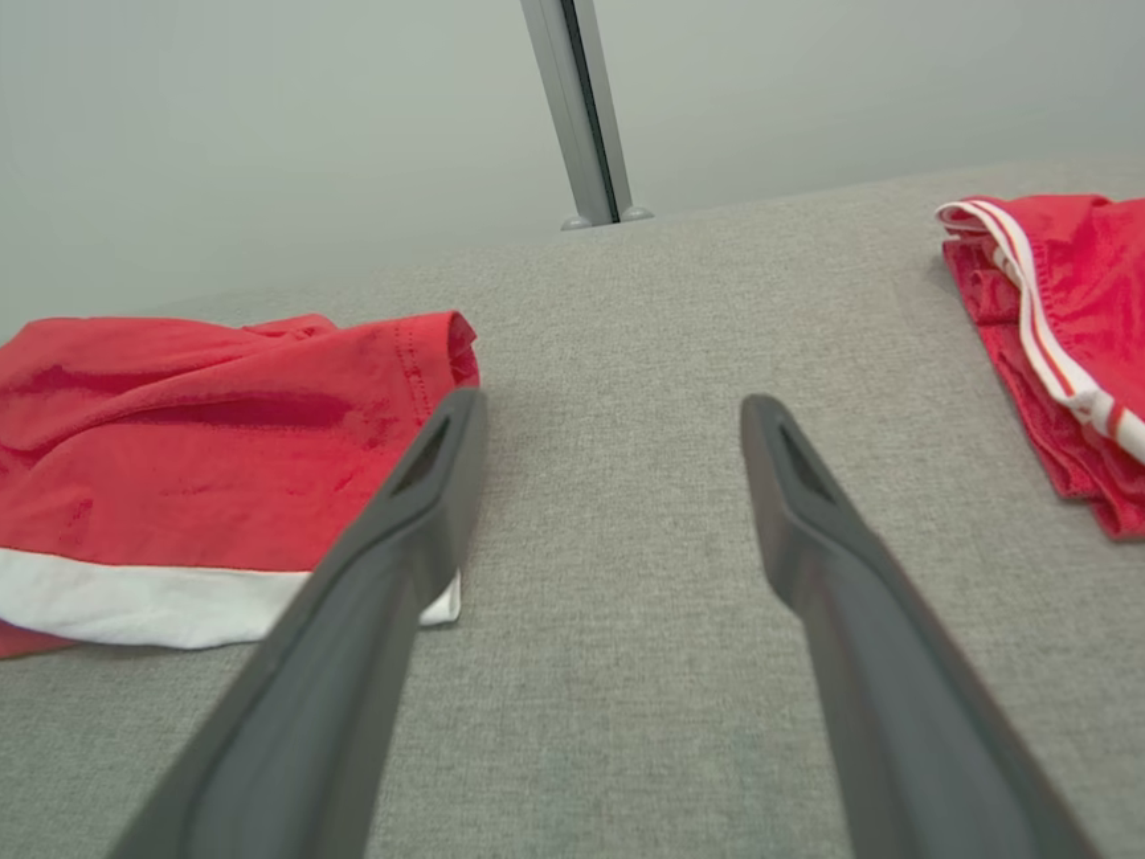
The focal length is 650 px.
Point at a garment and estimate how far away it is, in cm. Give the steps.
Position in the image: (162, 453)
Endpoints: (163, 319), (168, 644)
Apparent size = sqrt((168 - 163)**2 + (644 - 319)**2) = 325 px
Physical size ~ 11.9 cm
Distance from the camera = focal length * physical size / apparent size = 650 * 11.9 / 325 = 23.8 cm
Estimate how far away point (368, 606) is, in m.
0.07
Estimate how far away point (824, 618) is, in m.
0.07
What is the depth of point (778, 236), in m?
0.37
